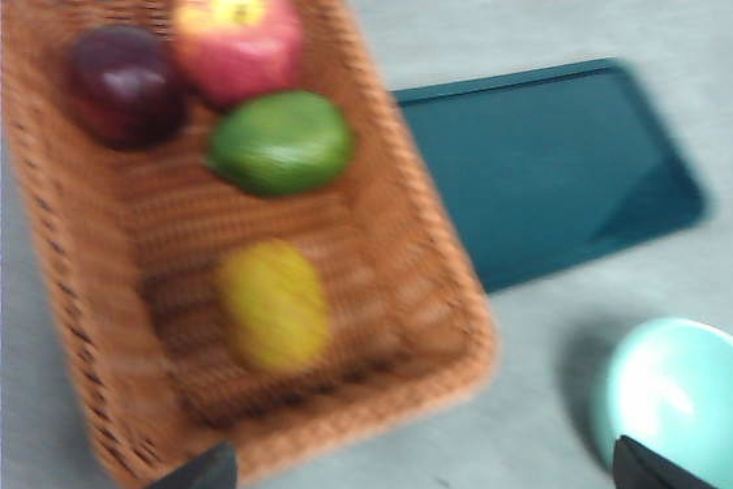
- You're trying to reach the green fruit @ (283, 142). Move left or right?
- Left.
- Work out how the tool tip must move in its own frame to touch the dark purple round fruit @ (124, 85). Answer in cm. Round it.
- Left 16 cm, up 7 cm, forward 22 cm.
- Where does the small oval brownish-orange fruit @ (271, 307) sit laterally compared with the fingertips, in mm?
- Left 78 mm.
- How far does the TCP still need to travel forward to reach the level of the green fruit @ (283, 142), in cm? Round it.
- ~23 cm.
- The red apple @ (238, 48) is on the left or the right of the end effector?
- Left.
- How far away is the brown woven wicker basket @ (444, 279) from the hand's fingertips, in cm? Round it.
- ~21 cm.
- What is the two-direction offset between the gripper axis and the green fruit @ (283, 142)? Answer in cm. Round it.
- Left 8 cm, up 4 cm.
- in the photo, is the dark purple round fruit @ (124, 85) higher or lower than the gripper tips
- Higher.
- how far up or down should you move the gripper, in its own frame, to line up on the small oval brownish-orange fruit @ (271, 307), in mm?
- Down 29 mm.
